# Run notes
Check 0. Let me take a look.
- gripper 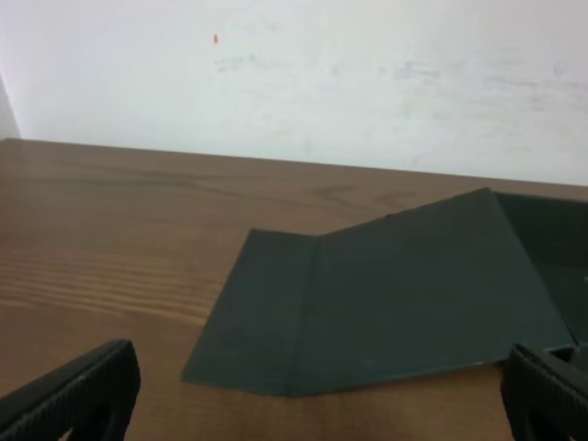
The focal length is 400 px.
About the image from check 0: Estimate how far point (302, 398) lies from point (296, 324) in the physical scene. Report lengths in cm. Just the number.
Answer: 6.9
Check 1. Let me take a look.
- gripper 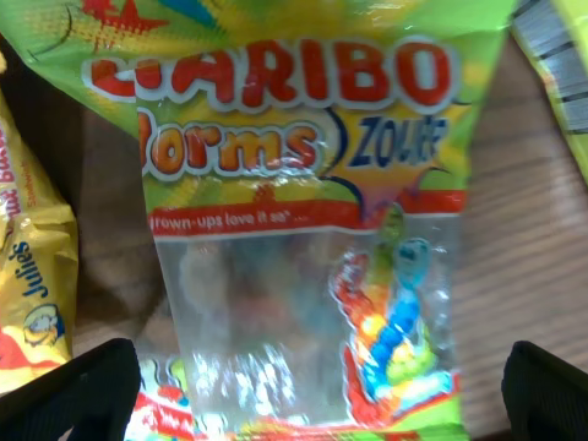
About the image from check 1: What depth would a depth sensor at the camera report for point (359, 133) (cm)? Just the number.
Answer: 11.7
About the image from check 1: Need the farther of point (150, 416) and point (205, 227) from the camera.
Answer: point (150, 416)
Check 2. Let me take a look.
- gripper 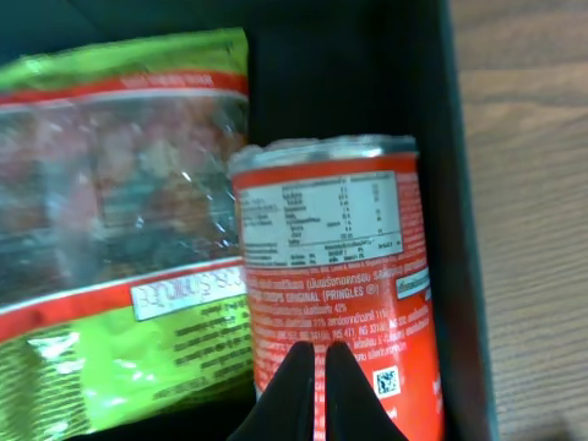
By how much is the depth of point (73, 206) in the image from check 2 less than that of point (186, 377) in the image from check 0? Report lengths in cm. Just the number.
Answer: 14.6
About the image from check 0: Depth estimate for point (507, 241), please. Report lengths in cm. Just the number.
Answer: 31.8
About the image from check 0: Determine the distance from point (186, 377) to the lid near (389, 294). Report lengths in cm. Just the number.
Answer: 16.9
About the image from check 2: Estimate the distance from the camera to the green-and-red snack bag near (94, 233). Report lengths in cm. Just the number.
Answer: 14.0
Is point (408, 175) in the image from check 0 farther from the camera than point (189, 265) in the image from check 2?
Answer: yes
